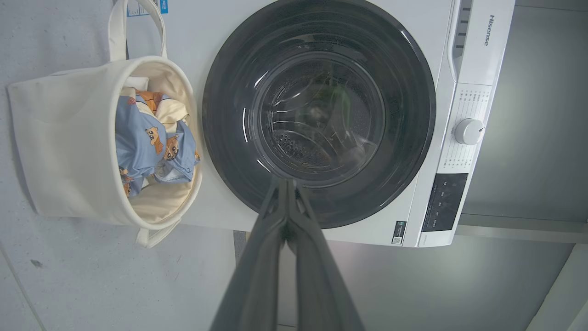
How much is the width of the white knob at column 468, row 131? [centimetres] 5.2 centimeters, roughly.
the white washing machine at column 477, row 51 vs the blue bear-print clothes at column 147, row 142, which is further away The white washing machine is farther.
